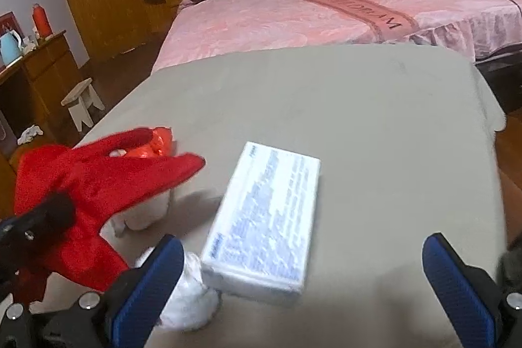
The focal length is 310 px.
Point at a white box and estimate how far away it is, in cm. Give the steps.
Location: (268, 217)
Opposite edges: (217, 212), (311, 235)
Apparent size = sqrt((311 - 217)^2 + (235 - 212)^2) = 97 px
Physical size: about 5.6 cm
Depth = focal length * physical size / apparent size = 310 * 5.6 / 97 = 17.9 cm
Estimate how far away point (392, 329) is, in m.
0.144
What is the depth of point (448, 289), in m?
0.085
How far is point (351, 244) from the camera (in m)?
0.194
